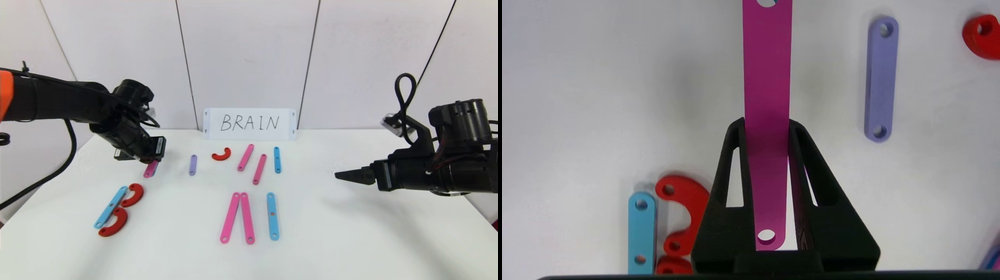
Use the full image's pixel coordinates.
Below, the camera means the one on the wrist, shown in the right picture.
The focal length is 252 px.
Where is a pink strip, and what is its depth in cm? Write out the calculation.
Pixel: (767, 77)
Opposite edges: (745, 125), (789, 125)
Size in the image = 789 − 745 = 44 px
Physical size ≈ 2.0 cm
Distance from the camera = focal length × physical size / size in the image = 252 × 2.0 / 44 = 11.5 cm
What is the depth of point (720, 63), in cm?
18.0
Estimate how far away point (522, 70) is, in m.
0.179
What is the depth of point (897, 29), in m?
0.171
